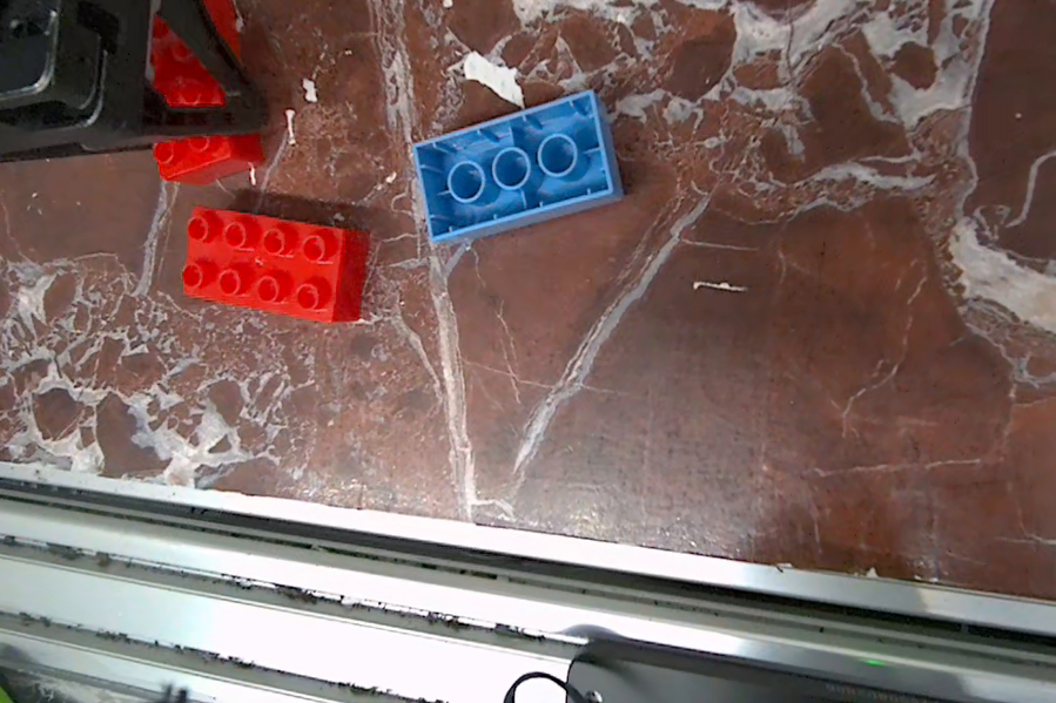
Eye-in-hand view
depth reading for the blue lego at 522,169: 0.266 m.
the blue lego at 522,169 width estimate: 0.034 m.
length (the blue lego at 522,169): 0.066 m.
